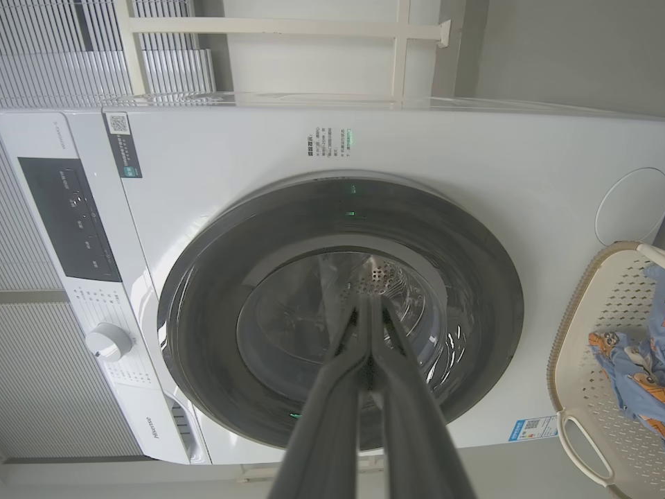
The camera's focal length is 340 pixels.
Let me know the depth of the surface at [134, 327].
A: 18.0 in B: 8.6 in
A: 18.0 in
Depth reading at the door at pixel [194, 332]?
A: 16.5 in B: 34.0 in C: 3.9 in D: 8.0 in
A: 16.5 in
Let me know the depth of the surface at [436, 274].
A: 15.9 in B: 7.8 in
A: 15.9 in
